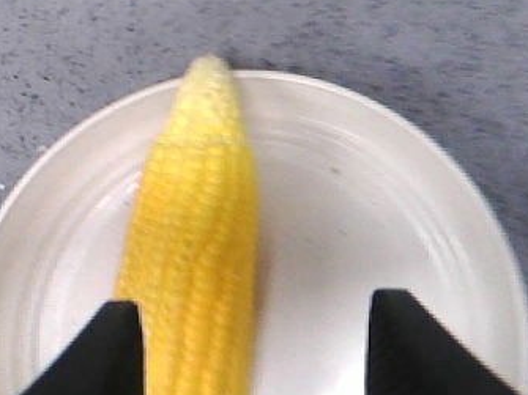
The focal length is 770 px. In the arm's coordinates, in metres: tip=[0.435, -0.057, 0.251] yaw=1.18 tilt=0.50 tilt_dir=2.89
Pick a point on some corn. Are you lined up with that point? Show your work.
Corn: pixel (189, 280)
Spot straight below the gripper: (279, 294)
Error right in the picture ≈ -0.026 m
Error up in the picture ≈ 0.006 m
Picture right, in the arm's axes = (cos(yaw), sin(yaw)) = (cos(1.18), sin(1.18)) = (0.381, 0.925)
Picture up, in the arm's axes = (-sin(yaw), cos(yaw)) = (-0.925, 0.381)
Move = error right × picture right + error up × picture up = -0.026 × (0.381, 0.925) + 0.006 × (-0.925, 0.381) = (-0.015, -0.022) m
New position = tip + move = (0.435, -0.057) + (-0.015, -0.022) = (0.420, -0.079) m
Length of the move = √((-0.015)² + (-0.022)²) = 0.027 m
Lined up (within 0.02 m)? 0.027 ≥ 0.02, so no
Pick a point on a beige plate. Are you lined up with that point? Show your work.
Beige plate: pixel (396, 200)
Spot straight below the gripper: (279, 294)
Error right in the picture ≈ 0.042 m
Error up in the picture ≈ 0.035 m
Picture right, in the arm's axes = (cos(yaw), sin(yaw)) = (cos(1.18), sin(1.18)) = (0.381, 0.925)
Picture up, in the arm's axes = (-sin(yaw), cos(yaw)) = (-0.925, 0.381)
Move = error right × picture right + error up × picture up = 0.042 × (0.381, 0.925) + 0.035 × (-0.925, 0.381) = (-0.016, 0.052) m
New position = tip + move = (0.435, -0.057) + (-0.016, 0.052) = (0.419, -0.005) m
Length of the move = √((-0.016)² + 0.052²) = 0.054 m
Lined up (within 0.02 m)? 0.054 ≥ 0.02, so no
